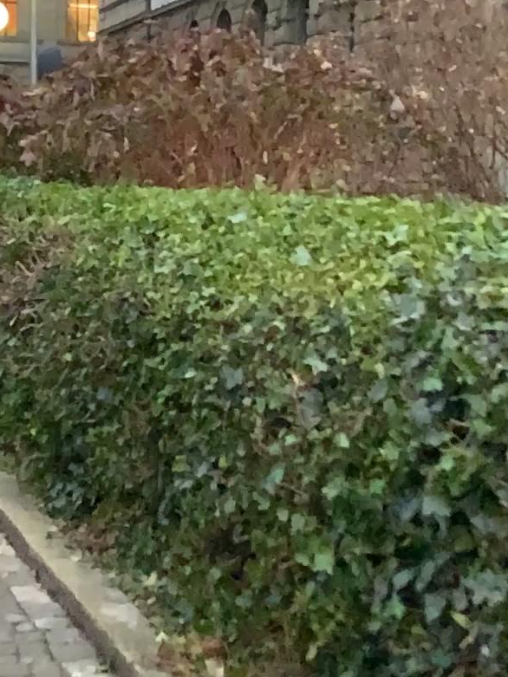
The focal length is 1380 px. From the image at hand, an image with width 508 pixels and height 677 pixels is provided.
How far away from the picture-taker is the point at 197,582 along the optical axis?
14.1ft

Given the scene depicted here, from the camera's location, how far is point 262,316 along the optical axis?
163 inches

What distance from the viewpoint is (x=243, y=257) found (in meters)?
4.64

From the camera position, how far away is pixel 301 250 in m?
4.35

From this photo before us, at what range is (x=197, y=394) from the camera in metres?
4.46

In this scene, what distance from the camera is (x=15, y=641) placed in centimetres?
449

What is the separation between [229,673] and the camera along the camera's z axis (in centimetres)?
391

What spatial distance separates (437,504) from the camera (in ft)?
10.00

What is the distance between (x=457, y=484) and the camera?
3.01 m
